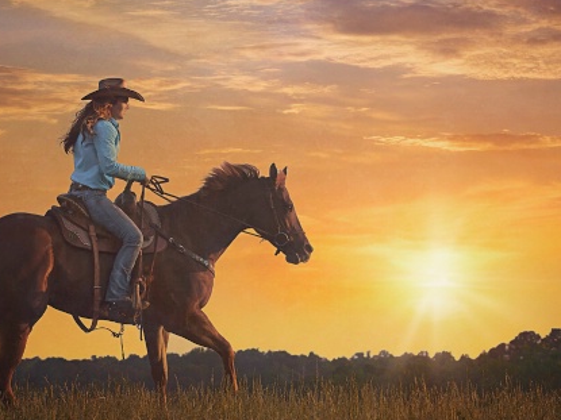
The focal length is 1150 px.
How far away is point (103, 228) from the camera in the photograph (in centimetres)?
1372

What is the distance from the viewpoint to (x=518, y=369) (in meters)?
28.4

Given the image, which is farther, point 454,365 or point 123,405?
point 454,365

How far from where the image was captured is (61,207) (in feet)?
44.8

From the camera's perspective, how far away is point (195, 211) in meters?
14.8

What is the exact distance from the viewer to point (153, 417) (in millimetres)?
11843

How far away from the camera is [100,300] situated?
13.7 metres

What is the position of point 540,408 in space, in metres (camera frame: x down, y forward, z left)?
(2.35, 13.56, -3.07)

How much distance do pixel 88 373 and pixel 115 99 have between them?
9749 millimetres

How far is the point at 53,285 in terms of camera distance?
1351 cm

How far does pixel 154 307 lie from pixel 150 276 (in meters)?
0.42

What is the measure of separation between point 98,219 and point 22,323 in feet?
4.87

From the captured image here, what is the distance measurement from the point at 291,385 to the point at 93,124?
387cm

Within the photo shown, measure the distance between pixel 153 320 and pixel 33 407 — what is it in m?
1.92

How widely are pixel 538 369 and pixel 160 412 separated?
17.8 m

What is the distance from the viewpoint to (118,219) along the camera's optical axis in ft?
44.4

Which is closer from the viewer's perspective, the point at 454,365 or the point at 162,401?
the point at 162,401

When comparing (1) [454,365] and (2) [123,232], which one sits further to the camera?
(1) [454,365]

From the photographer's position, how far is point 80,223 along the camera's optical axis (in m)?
13.6

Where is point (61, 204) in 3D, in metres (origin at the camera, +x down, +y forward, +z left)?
(-0.06, 13.64, 2.60)

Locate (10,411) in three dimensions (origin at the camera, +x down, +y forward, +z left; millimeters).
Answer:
(2203, 12549, 2956)
